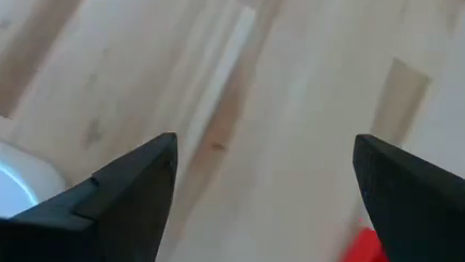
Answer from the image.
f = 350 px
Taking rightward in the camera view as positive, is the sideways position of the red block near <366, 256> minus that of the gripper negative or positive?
positive
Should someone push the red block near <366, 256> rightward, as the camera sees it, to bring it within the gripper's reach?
no
